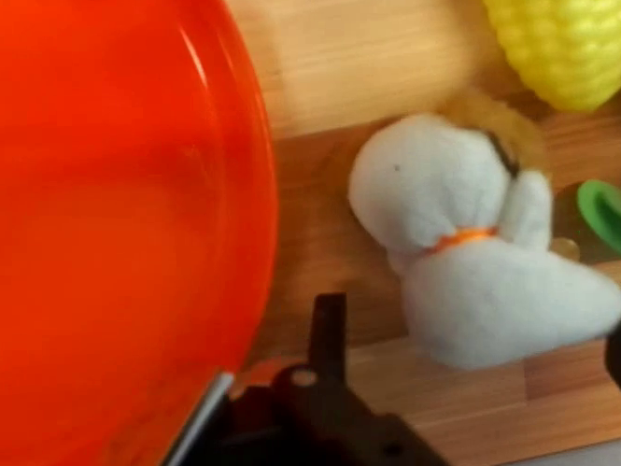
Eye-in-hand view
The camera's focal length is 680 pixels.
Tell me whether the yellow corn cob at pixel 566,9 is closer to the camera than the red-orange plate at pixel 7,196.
yes

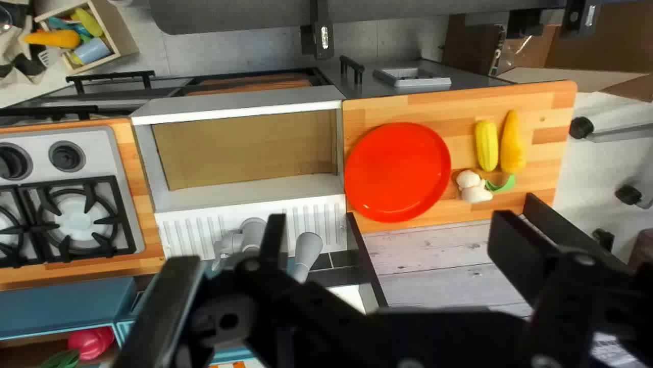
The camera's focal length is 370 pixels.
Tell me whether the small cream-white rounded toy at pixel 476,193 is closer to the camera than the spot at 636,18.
yes

